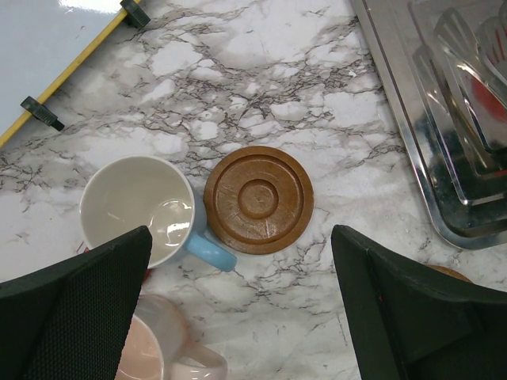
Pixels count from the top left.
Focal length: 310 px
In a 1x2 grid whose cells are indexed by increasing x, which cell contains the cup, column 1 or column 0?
Column 0
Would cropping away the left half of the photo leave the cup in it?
No
